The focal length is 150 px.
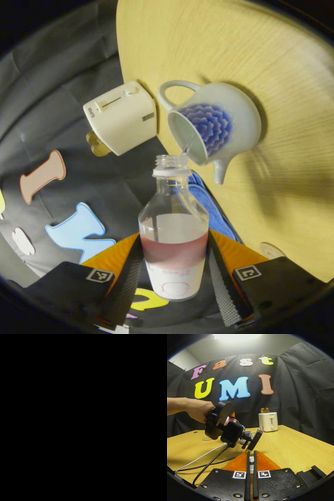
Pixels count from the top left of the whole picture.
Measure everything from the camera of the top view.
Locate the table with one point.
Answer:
[314, 138]

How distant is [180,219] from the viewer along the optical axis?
0.101 m

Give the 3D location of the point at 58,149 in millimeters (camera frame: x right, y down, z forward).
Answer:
(-374, -72, 410)

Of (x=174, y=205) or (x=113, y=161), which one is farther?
(x=113, y=161)

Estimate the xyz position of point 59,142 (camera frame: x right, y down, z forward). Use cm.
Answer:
(-36.8, -9.7, 40.4)

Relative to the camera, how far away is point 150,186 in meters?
0.544

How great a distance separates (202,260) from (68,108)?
0.556m

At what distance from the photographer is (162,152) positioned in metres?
0.568

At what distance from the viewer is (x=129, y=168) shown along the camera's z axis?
21.41 inches

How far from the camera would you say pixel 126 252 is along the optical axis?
0.095m

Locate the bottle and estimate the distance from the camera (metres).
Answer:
(174,237), 0.097 metres

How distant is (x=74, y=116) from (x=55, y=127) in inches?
3.19

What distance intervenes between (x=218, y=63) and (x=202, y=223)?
17.5 centimetres

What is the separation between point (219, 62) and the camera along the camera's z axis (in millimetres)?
109

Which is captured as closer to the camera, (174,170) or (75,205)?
(174,170)

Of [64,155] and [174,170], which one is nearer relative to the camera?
[174,170]

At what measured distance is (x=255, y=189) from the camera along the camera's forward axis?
0.641 feet

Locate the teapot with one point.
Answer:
(213, 125)

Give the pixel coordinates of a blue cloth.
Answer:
(208, 208)

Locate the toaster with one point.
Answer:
(121, 118)

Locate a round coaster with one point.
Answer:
(271, 250)

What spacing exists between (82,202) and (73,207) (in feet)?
0.188

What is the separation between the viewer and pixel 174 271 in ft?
0.319
